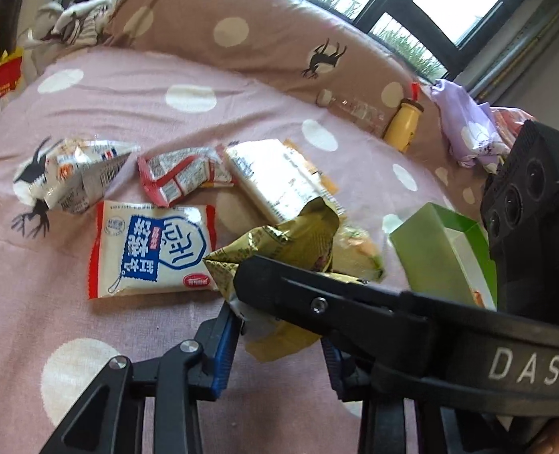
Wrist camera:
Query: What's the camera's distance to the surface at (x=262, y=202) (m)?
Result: 0.155 meters
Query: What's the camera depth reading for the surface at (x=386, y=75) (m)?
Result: 0.461 meters
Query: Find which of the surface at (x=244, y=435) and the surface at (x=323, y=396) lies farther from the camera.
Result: the surface at (x=323, y=396)
